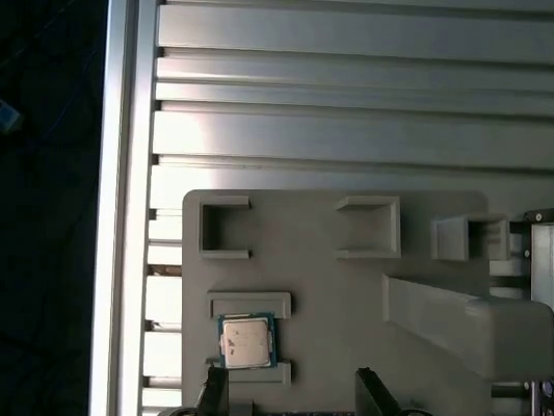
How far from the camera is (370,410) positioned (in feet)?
0.390

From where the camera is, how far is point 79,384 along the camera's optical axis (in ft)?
3.476

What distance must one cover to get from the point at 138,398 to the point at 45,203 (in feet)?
3.228

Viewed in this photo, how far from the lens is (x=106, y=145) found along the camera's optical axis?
29.4cm

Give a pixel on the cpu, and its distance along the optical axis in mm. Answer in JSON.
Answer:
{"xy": [245, 340], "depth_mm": 268}

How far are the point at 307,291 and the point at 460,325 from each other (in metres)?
0.130

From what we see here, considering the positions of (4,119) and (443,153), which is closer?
(443,153)

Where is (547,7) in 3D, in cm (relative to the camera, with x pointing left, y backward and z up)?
(-20.3, -31.8, 15.0)

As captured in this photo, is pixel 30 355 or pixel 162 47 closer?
pixel 162 47

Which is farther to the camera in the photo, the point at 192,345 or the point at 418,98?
the point at 418,98

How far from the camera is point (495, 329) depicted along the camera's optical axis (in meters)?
0.150

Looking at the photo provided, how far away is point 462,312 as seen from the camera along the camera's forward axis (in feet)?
0.551

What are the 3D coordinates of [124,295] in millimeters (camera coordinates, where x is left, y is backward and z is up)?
(110, -288, -63)

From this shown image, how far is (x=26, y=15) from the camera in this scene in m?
1.145

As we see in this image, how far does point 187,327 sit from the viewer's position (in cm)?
28.1

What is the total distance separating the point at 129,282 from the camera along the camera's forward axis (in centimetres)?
28.9

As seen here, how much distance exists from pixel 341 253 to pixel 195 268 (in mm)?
101

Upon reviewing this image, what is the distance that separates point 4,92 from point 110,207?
109.5 centimetres
